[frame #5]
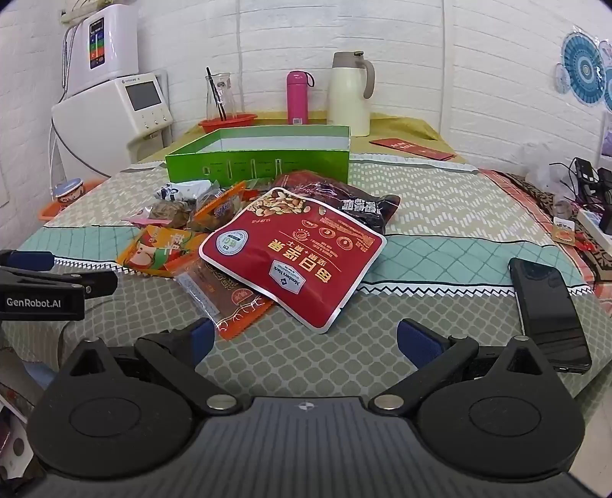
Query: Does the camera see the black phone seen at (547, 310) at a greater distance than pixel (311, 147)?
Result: no
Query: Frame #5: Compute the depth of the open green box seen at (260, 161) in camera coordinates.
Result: ~14.6 in
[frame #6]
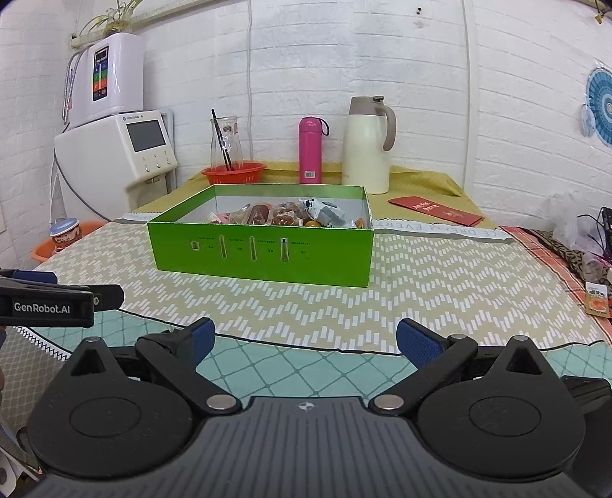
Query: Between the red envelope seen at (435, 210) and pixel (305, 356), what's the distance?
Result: ~19.1 in
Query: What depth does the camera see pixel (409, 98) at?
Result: ~27.4 in
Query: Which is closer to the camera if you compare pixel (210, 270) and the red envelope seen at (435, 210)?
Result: pixel (210, 270)
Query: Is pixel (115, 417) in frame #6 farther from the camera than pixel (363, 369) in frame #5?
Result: no
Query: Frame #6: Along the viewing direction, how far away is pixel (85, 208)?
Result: ~29.9 in
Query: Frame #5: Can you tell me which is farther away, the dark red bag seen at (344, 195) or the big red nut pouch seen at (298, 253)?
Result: the dark red bag
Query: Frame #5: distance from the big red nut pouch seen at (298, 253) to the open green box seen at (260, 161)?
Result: ~7.8 in
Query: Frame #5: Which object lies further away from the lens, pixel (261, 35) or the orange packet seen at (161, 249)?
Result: pixel (261, 35)
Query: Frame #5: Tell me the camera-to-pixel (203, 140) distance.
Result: ~19.4 in
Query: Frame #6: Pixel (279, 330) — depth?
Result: ~9.8 in
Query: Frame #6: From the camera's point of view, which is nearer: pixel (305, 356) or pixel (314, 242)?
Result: pixel (305, 356)
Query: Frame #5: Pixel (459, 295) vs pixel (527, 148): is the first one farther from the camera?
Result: no
